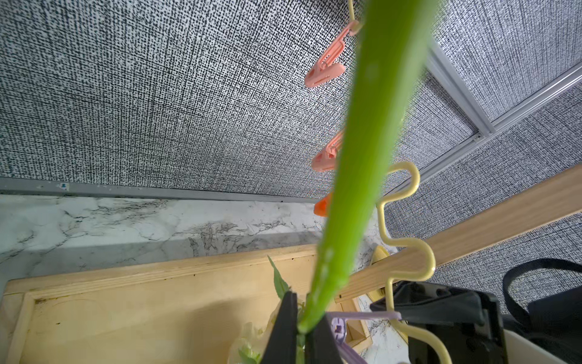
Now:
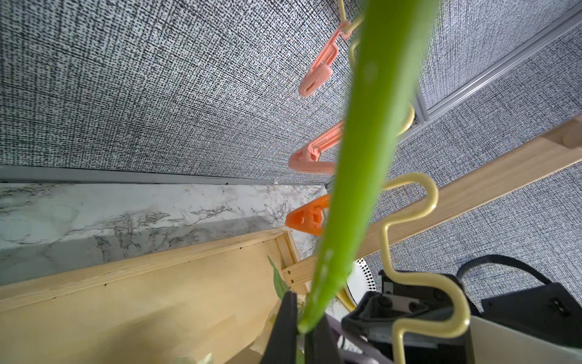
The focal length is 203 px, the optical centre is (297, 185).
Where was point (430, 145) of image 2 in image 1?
[500, 159]
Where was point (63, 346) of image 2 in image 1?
[170, 315]
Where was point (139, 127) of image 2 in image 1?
[220, 157]
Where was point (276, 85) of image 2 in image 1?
[323, 115]
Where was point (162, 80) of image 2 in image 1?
[237, 122]
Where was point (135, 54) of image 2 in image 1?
[222, 106]
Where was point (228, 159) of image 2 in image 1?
[283, 180]
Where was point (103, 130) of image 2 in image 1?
[198, 161]
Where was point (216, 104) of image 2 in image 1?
[275, 136]
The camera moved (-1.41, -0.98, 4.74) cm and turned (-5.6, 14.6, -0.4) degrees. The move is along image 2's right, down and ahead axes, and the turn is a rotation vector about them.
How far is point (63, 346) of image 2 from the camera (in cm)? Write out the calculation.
Match in image 1: (170, 315)
Lens distortion: small, but non-square pixels can throw off triangulation
Estimated depth ≈ 23.4 cm
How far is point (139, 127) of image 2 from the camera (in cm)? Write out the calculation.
Match in image 1: (220, 157)
Lens distortion: small
With the camera's turn undone = (220, 157) rotated by (5.6, -14.6, 0.4) degrees = (151, 130)
Disparity in x = 151 − 139 = 12 px
Pixels from centre = 151 − 297 = -146 px
Depth = (focal length × move right − pixels from centre × move ahead) / disparity = (203 × (-1.41) − (-146) × 4.74) / 12 = (-286.23 − (-692.04)) / 12 = 405.81 / 12 = 33.8 cm
